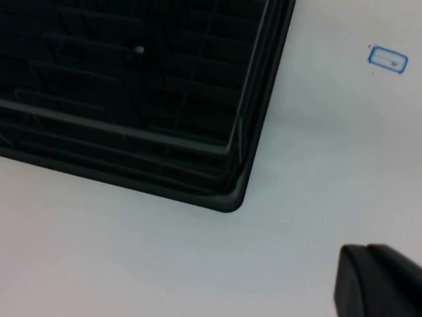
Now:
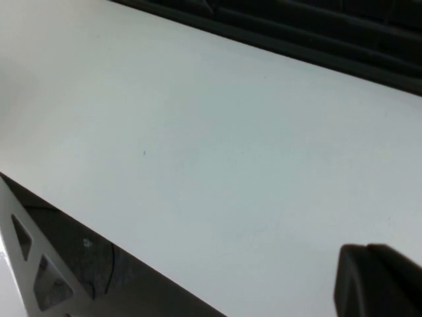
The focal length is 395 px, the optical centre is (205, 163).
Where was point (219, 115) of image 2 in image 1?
[29, 243]
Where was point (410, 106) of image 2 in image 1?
[199, 216]
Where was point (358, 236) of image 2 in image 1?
out of view
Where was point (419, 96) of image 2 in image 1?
[204, 206]
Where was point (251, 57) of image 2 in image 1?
[58, 183]
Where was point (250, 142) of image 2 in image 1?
[63, 267]
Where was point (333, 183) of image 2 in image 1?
[146, 296]
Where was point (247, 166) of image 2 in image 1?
[61, 292]
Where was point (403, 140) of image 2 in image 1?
[197, 245]
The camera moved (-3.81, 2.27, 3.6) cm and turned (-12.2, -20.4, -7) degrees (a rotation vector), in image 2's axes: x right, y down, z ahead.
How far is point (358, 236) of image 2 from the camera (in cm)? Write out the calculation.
Same point in image 1: out of view, so can't triangulate
Estimated depth ~ 31.1 cm
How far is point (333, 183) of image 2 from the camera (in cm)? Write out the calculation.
Same point in image 1: (146, 296)
Lens distortion: small
Without the rotation = (146, 296) rotated by (12.2, 20.4, 7) degrees = (278, 208)
Parallax in x = 278 - 333 = -55 px
Pixels from centre = 278 - 205 = 73 px
Depth = (focal length * move right - pixels from centre * move ahead) / parallax = (395 * (-3.81) - 73 * 3.6) / (-55) = (-1504.95 - 262.8) / (-55) = -1767.75 / (-55) = 32.1 cm
